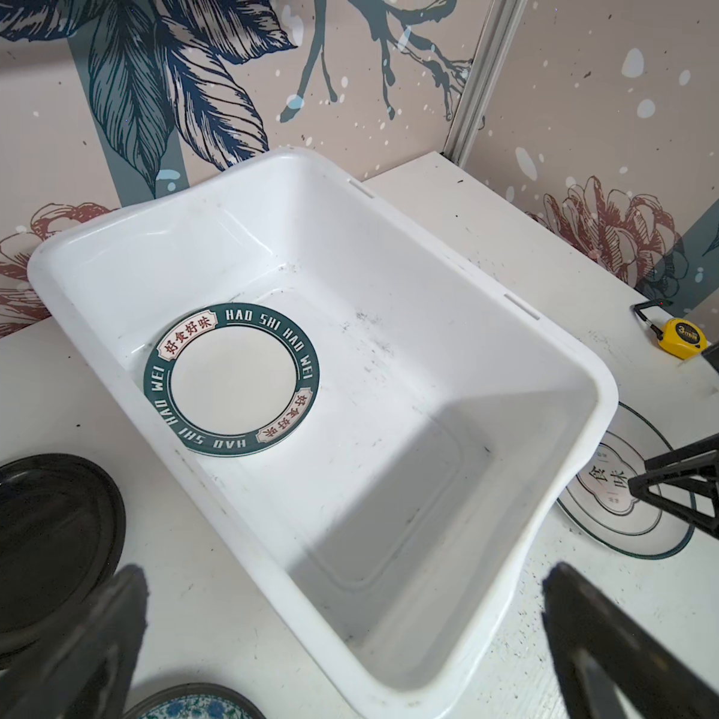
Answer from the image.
Operator: What's the horizontal offset of the black plate at pixel (12,555) from the tool tip in this view? Report lengths in centimetres. A rough figure will do. Spell it out.
Robot: left by twenty-seven centimetres
Operator: How far should you strafe to line up with the white plastic bin at pixel (375,522)? Report lengths in centimetres. A rough figure will do. Spell it out.
Robot: right by three centimetres
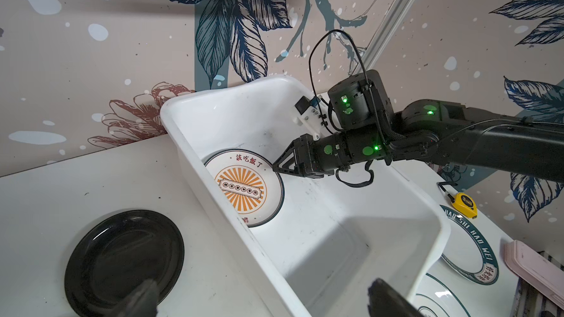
Operator: What's the horizontal offset of the white plastic bin at pixel (343,236) from the tool tip in this view? Report lengths in centimetres. A rough figure will do. Spell it out.
Robot: right by eighteen centimetres
Operator: How far should you strafe to line up with the black plate at pixel (133,249)? Report lengths in centimetres. A rough figure will do. Spell it out.
Robot: left by twenty centimetres
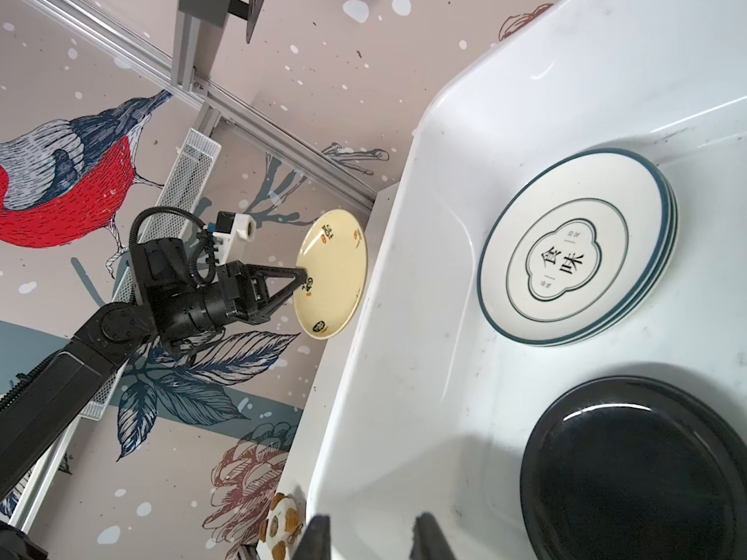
Operator: What's the horizontal offset of the cream plate at pixel (332,251) from the tool tip in this view? Report lengths in centimetres. A rough figure will do. Spell it out.
Robot: left by four centimetres
Operator: How far should you strafe to line up with the white plate at pixel (580,239)? Report lengths in centimetres. A rough figure will do. Spell it out.
Robot: right by nineteen centimetres
